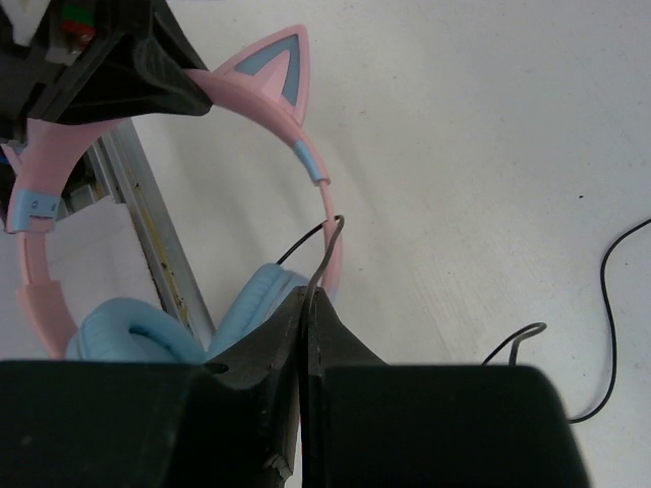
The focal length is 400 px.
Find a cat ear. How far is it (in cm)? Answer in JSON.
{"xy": [272, 66], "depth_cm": 20.4}
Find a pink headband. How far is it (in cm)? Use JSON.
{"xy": [249, 85], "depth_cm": 20.3}
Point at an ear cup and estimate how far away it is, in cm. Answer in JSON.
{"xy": [125, 329], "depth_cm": 20.7}
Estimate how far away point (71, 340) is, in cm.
20.8
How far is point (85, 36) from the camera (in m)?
0.12
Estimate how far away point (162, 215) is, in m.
0.37
